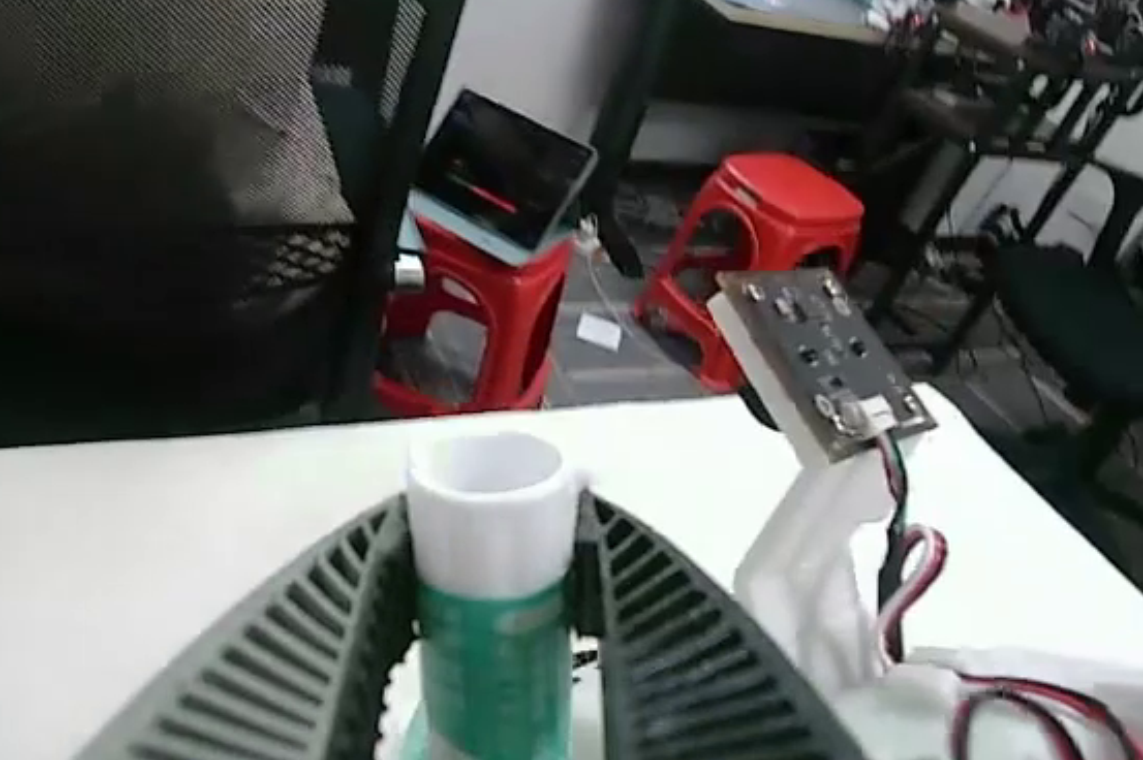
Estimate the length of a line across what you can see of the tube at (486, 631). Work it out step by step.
True size ≈ 1.9 cm
Edge pixels: (422, 631), (569, 631)
Size in the image = 569 − 422 = 147 px
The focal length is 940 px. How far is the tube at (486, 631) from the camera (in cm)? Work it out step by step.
Depth = focal length × true size / size in the image = 940 × 1.9 / 147 = 12.1 cm
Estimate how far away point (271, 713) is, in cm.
9.0
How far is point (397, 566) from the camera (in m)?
0.116
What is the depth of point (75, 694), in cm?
41.9
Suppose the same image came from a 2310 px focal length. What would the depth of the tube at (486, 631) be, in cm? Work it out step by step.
Depth = focal length × true size / size in the image = 2310 × 1.9 / 147 = 29.9 cm
